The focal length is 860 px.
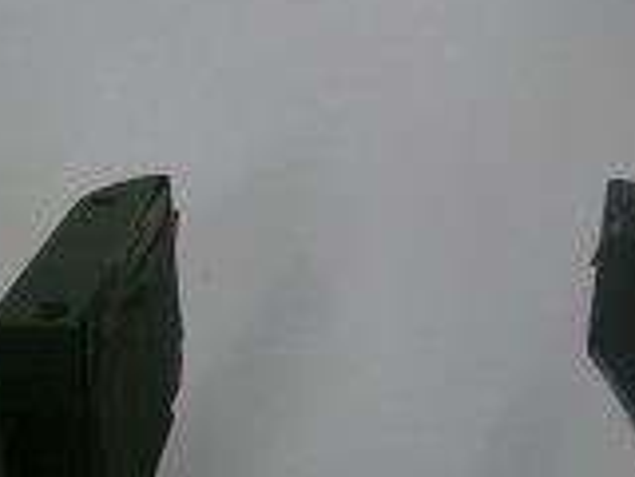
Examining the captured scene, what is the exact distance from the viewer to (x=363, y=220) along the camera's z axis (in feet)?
0.565

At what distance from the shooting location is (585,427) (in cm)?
16.8

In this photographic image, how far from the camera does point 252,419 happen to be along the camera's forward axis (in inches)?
5.99

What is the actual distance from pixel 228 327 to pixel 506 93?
84 millimetres

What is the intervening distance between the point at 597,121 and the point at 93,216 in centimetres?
13.6

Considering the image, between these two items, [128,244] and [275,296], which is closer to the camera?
[128,244]

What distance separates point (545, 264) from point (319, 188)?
0.164ft

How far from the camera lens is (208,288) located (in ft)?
0.522

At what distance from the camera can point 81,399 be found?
0.076 metres

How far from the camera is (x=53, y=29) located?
0.172m

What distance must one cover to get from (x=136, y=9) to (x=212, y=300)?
0.209 feet

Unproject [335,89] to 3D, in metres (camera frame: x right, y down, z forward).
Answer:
(0.004, -0.031, 0.183)

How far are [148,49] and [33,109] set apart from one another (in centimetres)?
2.6

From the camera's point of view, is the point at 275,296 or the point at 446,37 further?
the point at 446,37

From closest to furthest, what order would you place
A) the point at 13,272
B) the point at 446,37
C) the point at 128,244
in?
the point at 128,244 < the point at 13,272 < the point at 446,37

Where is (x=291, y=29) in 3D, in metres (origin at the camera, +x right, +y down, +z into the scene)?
(-0.005, -0.044, 0.186)

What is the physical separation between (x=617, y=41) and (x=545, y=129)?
0.035 metres

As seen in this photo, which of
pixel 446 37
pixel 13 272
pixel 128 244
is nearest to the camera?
pixel 128 244

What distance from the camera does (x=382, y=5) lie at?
0.194 meters

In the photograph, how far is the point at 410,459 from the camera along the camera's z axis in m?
0.156

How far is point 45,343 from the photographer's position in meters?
0.075

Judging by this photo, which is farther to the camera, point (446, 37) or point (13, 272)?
point (446, 37)

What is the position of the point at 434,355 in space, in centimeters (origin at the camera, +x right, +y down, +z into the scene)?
(2.3, 2.3, 16.5)
